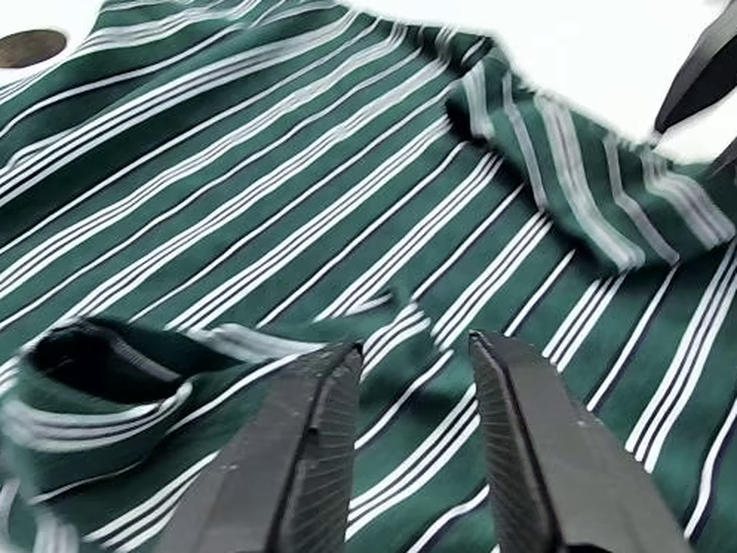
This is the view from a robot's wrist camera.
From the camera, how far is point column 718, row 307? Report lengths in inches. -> 7.5
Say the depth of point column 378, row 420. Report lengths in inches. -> 6.3
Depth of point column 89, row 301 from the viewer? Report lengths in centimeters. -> 20.1
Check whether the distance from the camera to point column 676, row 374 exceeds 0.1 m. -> yes
